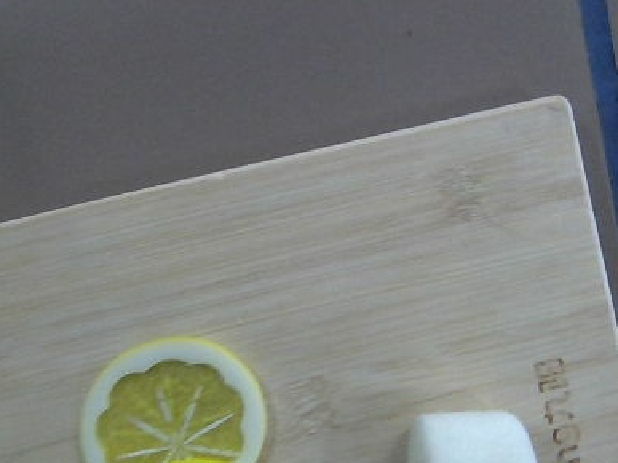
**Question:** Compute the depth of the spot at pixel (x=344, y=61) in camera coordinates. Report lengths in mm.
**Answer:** Roughly 262 millimeters.

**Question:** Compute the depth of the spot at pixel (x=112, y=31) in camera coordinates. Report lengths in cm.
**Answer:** That's 26.0 centimeters.

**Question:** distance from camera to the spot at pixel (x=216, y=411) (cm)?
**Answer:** Maybe 24.3 centimeters.

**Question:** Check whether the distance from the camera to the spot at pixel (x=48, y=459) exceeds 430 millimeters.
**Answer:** no

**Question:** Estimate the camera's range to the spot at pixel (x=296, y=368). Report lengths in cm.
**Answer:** 24.7 centimeters or so.

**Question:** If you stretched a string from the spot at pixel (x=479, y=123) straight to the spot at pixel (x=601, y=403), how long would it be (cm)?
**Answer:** It's about 10.5 centimeters.

